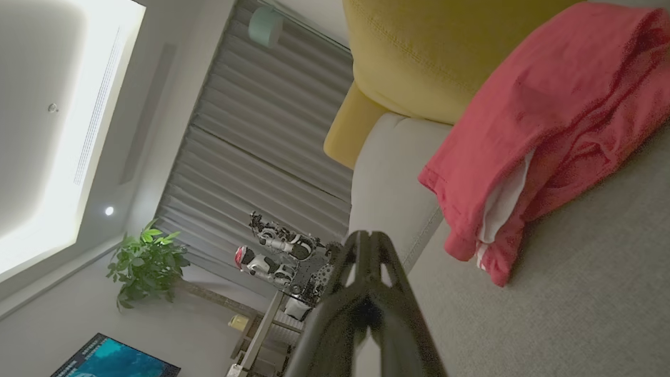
I'm wondering how far the garment at pixel x=551, y=135 is from point x=2, y=156. Tell me briefly. -> The direct distance between point x=2, y=156 and the garment at pixel x=551, y=135 works out to 3.09 metres.
Checking: how far is the garment at pixel x=551, y=135 from my camera right now? Tell me briefly. -> Along the camera's viewing axis, the garment at pixel x=551, y=135 is 0.22 metres out.
Point x=84, y=288 nearer to the lens than point x=217, y=270? -> Yes.
I want to know how far point x=450, y=41 is from the camera. Tell me briefly. -> The distance between the lens and point x=450, y=41 is 0.53 metres.
